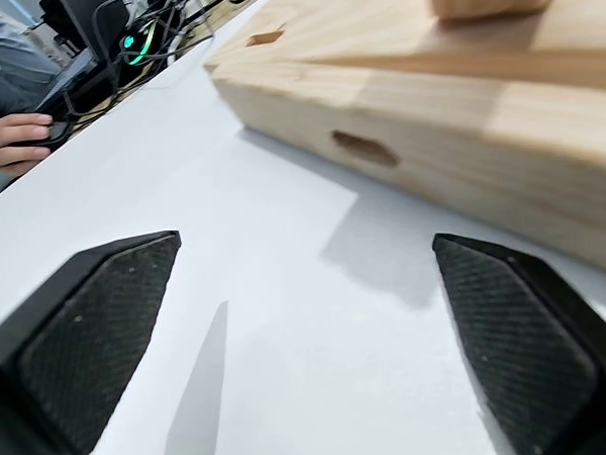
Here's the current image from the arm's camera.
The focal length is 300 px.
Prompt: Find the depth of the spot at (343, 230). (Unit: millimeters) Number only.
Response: 119

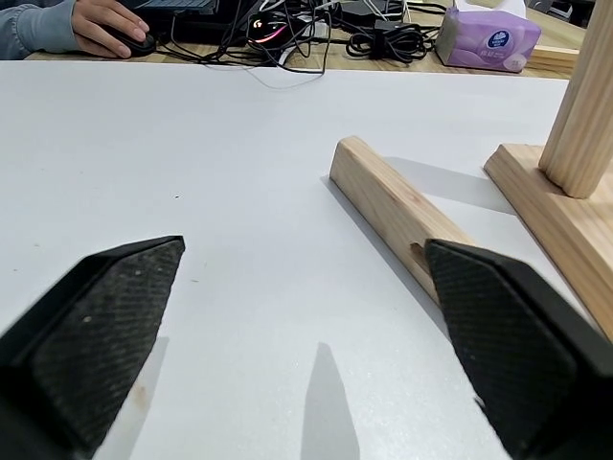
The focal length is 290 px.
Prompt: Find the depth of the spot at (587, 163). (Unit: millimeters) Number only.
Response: 187

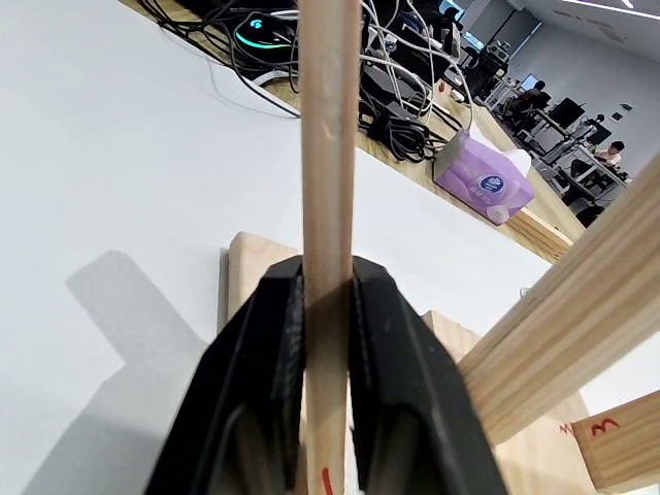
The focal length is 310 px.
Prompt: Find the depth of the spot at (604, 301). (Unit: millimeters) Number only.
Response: 109

